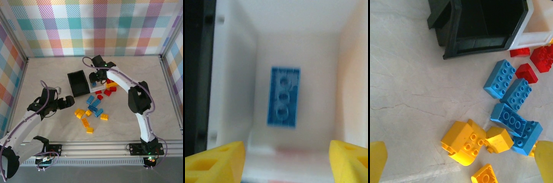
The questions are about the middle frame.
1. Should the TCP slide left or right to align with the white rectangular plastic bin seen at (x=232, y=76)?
left
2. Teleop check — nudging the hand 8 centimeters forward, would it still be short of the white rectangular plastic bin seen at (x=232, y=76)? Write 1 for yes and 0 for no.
0
